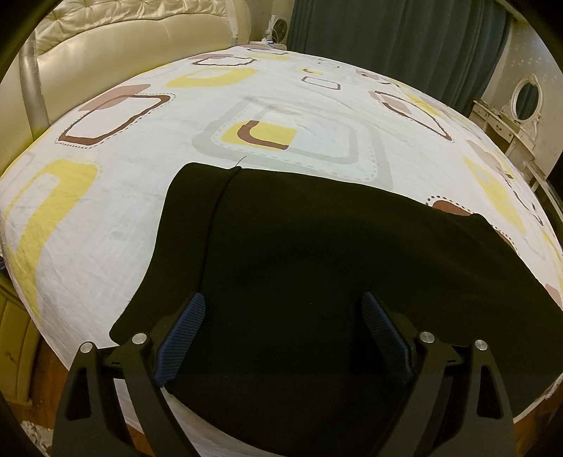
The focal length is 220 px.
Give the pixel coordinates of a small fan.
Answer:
[277,27]

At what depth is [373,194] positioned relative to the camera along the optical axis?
0.567ft

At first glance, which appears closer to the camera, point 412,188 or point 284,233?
point 284,233

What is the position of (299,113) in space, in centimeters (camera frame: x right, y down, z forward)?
(2.5, -19.3, 30.3)

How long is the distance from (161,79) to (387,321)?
0.719 meters

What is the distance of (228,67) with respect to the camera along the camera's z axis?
0.525m

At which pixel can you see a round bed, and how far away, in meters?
[105, 225], 0.138 meters

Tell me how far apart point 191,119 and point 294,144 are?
16.1 cm

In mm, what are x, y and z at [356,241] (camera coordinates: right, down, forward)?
(50, 4, 141)

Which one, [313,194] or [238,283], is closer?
[238,283]

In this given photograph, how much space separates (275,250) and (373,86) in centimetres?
80.3

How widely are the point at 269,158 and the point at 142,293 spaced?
0.562 feet

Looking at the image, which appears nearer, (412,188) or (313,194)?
(313,194)

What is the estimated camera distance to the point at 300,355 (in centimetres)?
10.7

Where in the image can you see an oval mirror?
(526, 98)

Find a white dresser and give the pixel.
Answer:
(507, 123)

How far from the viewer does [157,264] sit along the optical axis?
0.123 metres

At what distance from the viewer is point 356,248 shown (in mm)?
139

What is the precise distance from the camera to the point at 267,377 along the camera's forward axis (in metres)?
0.099

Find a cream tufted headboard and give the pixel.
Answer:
[116,38]

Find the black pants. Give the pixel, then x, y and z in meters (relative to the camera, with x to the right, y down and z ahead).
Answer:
(334,266), at (0.032, 0.020, 0.133)

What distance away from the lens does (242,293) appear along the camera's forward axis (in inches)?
4.76

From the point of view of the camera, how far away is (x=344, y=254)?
0.137 metres
